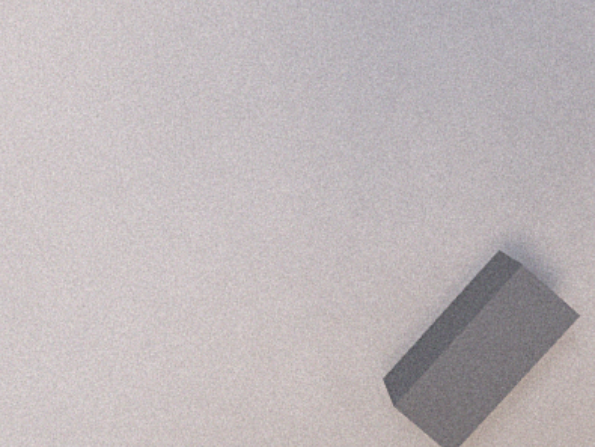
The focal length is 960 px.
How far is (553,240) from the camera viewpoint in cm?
29.5

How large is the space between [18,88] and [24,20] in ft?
0.065

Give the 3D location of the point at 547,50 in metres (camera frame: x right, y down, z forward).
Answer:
(0.074, -0.051, 0.289)

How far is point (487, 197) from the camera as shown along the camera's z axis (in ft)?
0.962

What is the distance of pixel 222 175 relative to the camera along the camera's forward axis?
0.291m

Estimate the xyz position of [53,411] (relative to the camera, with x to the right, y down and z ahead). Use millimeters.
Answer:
(-76, 59, 298)

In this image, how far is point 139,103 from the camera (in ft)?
0.943

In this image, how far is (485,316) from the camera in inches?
10.56

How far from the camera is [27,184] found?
0.290 metres

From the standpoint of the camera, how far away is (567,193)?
0.963 ft

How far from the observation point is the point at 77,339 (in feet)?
0.969
